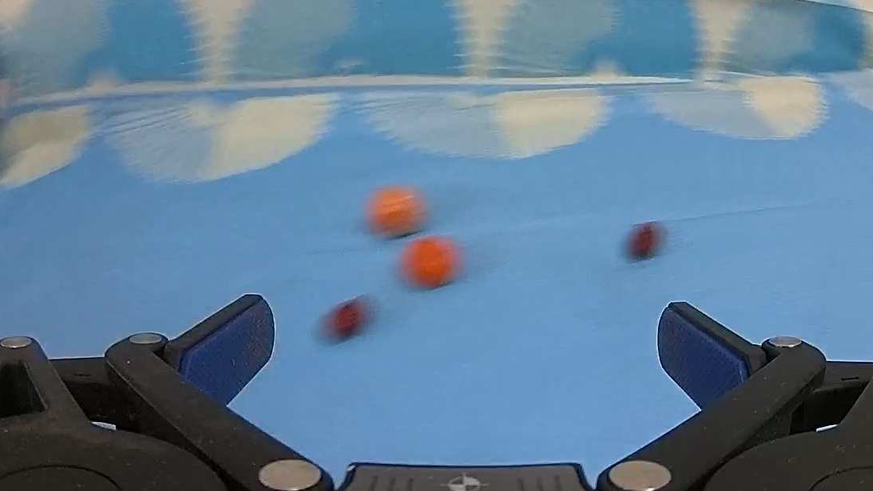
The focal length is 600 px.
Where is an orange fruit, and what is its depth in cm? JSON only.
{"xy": [429, 261], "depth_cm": 41.0}
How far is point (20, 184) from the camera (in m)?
0.520
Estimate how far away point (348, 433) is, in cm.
30.6
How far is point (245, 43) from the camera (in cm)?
62.7
